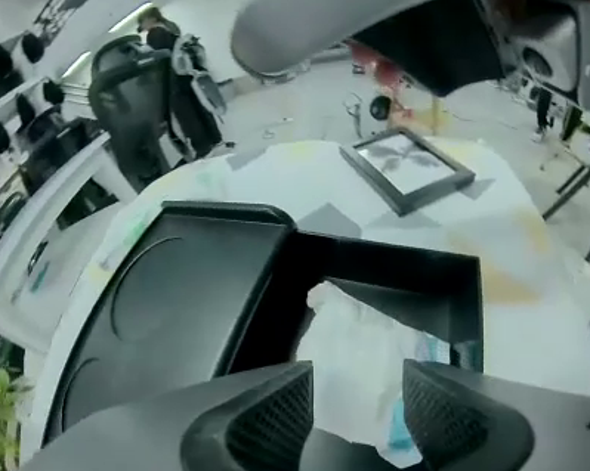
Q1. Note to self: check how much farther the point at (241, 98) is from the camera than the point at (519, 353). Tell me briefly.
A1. Roughly 3842 mm.

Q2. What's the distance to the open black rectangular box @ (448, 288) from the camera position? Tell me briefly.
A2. That's 136 mm.

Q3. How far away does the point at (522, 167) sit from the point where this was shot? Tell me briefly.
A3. 1085 mm, roughly.

